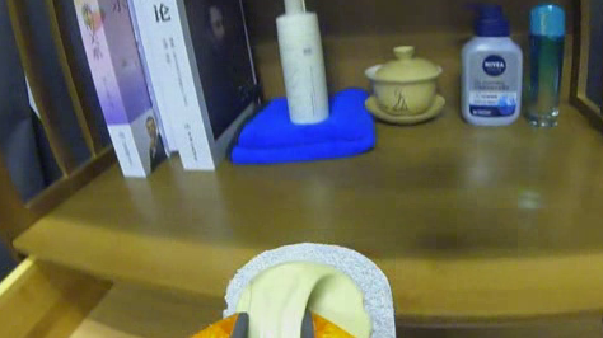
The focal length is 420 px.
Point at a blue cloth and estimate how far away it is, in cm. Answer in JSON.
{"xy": [276, 141], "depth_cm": 38.5}
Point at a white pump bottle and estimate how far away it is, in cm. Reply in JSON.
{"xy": [299, 24], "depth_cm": 38.8}
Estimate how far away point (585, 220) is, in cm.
22.9
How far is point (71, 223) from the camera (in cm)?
32.4
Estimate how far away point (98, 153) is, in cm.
41.9
